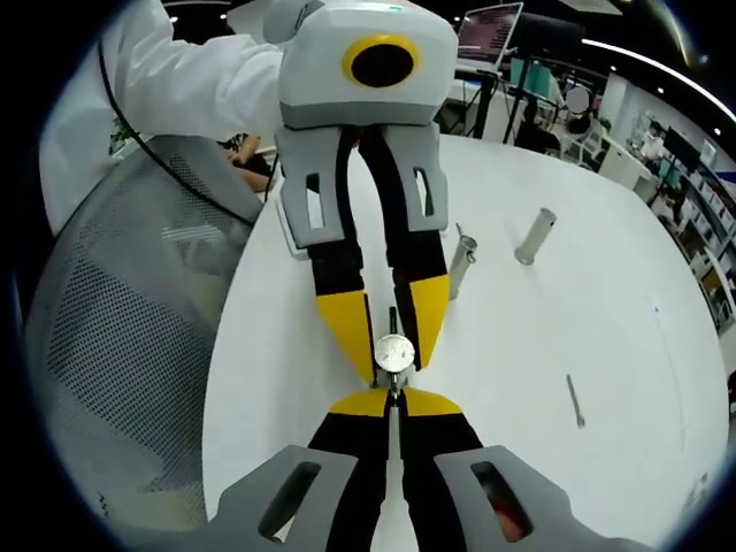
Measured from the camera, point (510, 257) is 24 cm away.
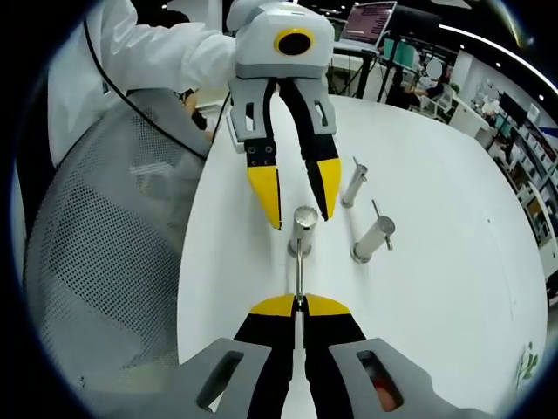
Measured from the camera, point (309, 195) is 24 cm away.
